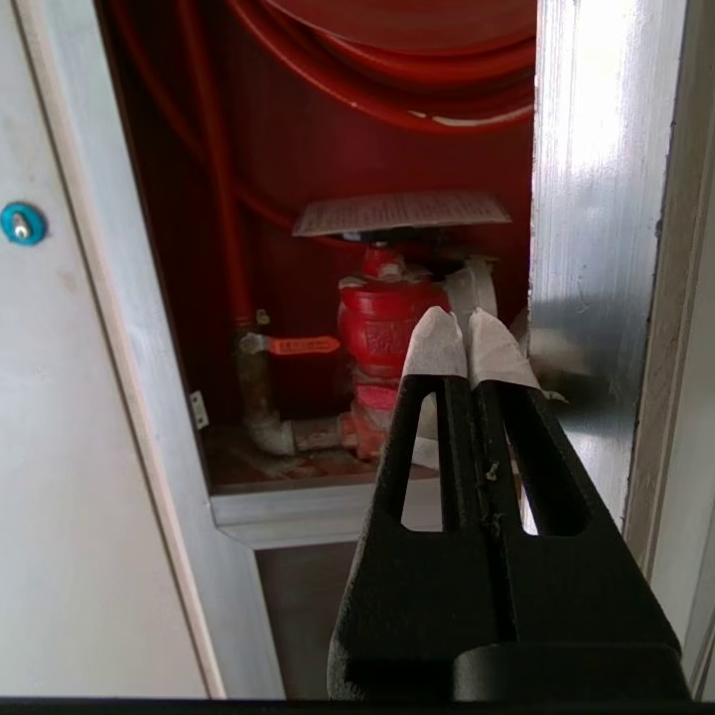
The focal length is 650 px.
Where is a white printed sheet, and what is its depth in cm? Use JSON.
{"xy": [400, 213], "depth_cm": 61.9}
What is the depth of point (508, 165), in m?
0.707
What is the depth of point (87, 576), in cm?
99.5
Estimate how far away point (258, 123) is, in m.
0.668
